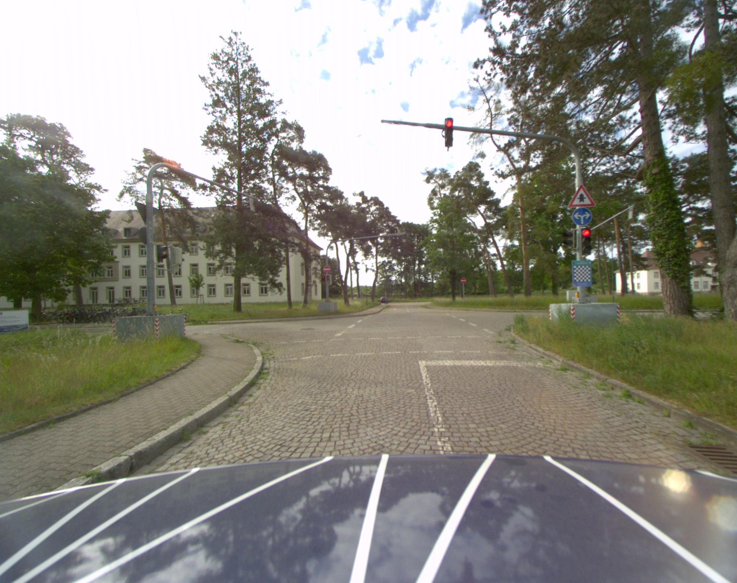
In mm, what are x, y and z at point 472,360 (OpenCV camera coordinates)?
(2707, 1772, 7944)

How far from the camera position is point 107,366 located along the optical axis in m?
6.62

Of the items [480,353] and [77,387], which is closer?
[77,387]

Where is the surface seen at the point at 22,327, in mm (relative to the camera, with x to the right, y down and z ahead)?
(-15876, 1698, 15481)

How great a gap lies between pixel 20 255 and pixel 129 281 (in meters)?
36.8

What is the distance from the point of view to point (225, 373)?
24.3 ft

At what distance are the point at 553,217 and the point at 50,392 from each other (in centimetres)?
4444

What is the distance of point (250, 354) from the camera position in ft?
32.6

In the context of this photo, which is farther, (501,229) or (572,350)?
(501,229)

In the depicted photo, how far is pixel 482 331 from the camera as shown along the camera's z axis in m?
13.8

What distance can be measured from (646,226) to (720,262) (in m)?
2.20

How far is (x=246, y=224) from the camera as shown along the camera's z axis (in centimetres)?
2711

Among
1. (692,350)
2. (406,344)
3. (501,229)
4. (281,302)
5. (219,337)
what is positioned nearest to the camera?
(692,350)

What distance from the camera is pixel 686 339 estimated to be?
23.3 ft

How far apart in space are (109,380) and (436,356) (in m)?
6.96

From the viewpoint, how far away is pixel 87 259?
27213 mm

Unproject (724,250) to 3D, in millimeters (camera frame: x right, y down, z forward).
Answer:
(10832, -1239, 8987)

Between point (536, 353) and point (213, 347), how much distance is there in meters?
10.4

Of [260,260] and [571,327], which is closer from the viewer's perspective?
[571,327]

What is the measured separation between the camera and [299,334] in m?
14.5

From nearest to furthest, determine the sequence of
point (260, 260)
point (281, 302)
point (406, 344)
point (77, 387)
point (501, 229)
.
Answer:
point (77, 387) → point (406, 344) → point (260, 260) → point (501, 229) → point (281, 302)

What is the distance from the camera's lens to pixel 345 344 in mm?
11102

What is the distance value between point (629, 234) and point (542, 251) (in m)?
37.3
